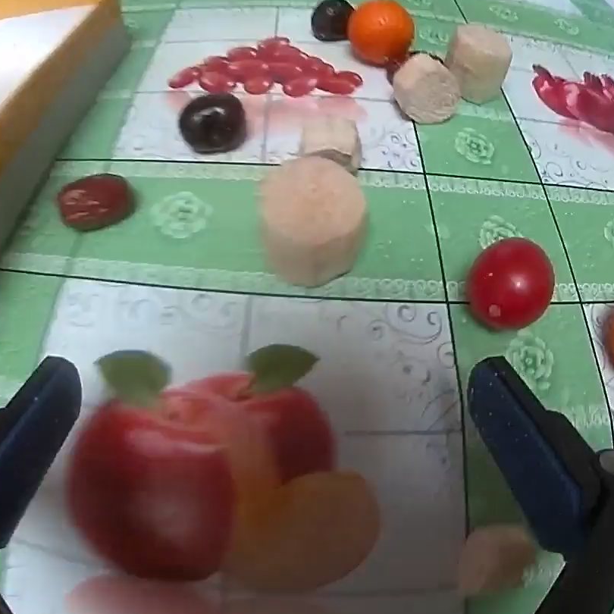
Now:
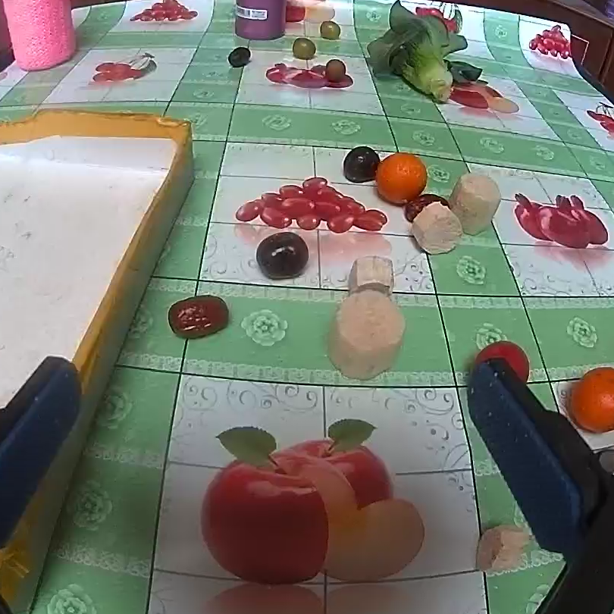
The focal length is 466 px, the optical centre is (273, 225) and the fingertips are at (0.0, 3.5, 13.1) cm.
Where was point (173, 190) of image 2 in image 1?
[88, 54]
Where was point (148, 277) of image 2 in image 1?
[50, 160]
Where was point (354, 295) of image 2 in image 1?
[293, 163]
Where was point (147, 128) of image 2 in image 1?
out of view
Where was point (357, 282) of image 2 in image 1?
[305, 149]
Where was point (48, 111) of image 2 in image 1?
out of view
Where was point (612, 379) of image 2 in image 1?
out of view
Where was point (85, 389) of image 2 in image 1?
out of view
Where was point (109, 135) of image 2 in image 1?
[34, 11]
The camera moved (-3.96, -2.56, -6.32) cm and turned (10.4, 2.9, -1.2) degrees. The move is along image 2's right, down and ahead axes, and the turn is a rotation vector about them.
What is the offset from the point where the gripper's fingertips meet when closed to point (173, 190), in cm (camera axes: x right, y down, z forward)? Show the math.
Match in image 1: (88, 54)
Lens distortion: too large to triangulate
Estimated depth: about 26.5 cm
Right of the camera = (x - centre x) * depth / focal length = (173 - 273) * 26.5 / 466 = -5.7 cm
Down from the camera = (y - centre y) * depth / focal length = (190 - 225) * 26.5 / 466 = -2.0 cm
From the fingertips = (right, down, depth) - fingertips = (-5.7, -2.0, 26.5) - (0.0, 3.5, 13.1) = (-5.7, -5.5, 13.4) cm
Would closing now pinch that exact spot? no
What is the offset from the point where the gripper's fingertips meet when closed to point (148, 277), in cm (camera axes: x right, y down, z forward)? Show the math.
Match in image 1: (50, 160)
Lens distortion: too large to triangulate
Estimated depth: about 24.3 cm
Right of the camera: about -6.7 cm
Down from the camera: about 2.8 cm
From the fingertips = (right, down, depth) - fingertips = (-6.7, 2.8, 24.3) - (0.0, 3.5, 13.1) = (-6.7, -0.7, 11.2) cm
Would closing now pinch that exact spot? no
